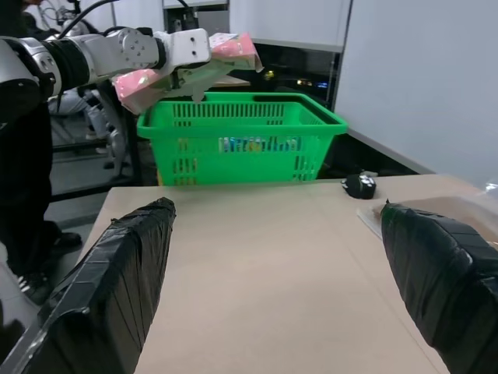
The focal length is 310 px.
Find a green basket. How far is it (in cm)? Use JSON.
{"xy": [270, 140], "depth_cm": 60.1}
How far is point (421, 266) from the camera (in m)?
0.077
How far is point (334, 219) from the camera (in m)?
0.522
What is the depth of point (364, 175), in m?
0.595
